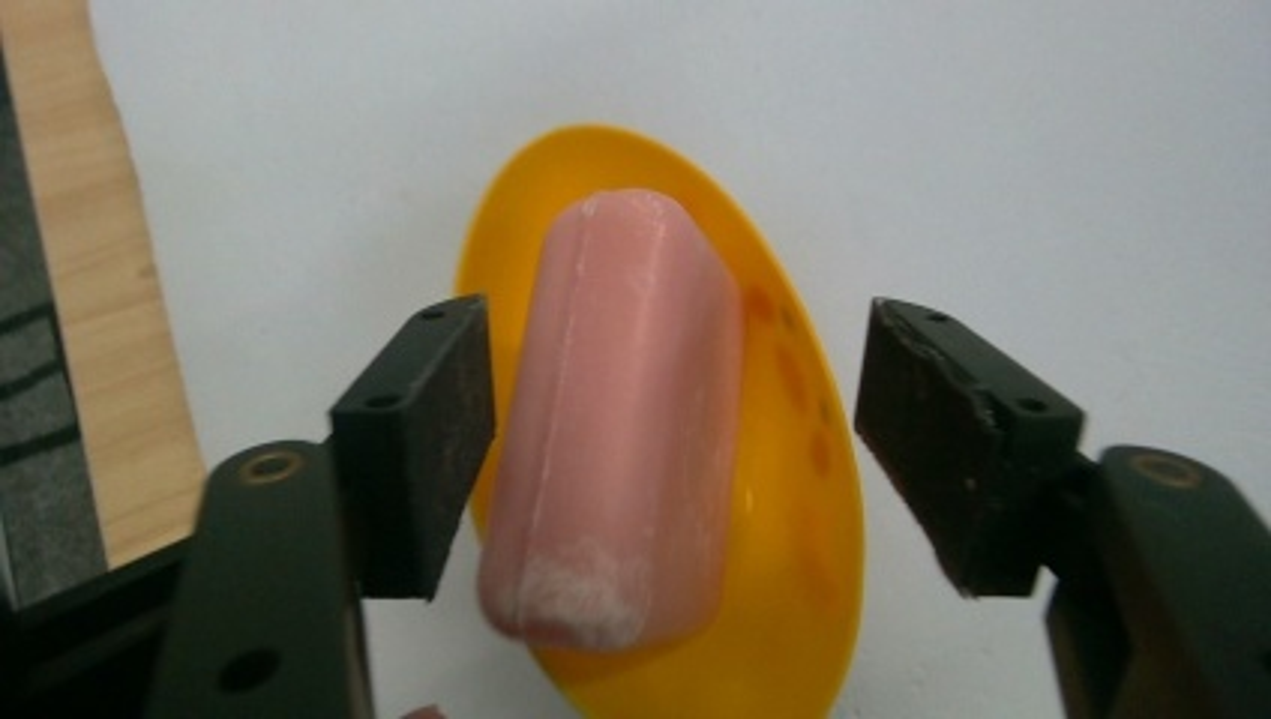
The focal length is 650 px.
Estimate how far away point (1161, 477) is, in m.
0.068
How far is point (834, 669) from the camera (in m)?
0.116
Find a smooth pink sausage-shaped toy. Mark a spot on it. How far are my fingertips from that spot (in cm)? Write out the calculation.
Where the fingertips would meet: pixel (664, 331), depth: about 10.8 cm
Smooth pink sausage-shaped toy: pixel (601, 561), depth: about 9.6 cm
Ahead = object depth - fingertip depth = 9.6 - 10.8 = -1.2 cm
Right of the fingertips: about -1.0 cm
Down from the fingertips: about 3.4 cm
Straight-line distance = sqrt(ahead^2 + right^2 + down^2) = sqrt((-1.2)^2 + (-1.0)^2 + 3.4^2) = 3.7 cm
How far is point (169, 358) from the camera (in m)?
0.182
